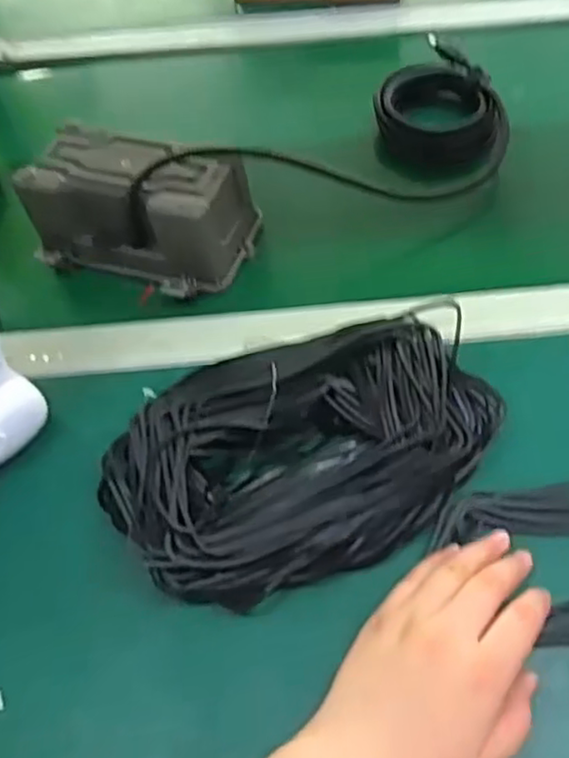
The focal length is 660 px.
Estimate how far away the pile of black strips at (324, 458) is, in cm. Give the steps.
Opposite edges: (117, 527), (495, 390)
True size ≈ 24.6 cm
Size in pixels = sqrt((495 - 117)^2 + (527 - 390)^2) = 402 px
Depth = focal length * true size / size in pixels = 660 * 24.6 / 402 = 40.4 cm
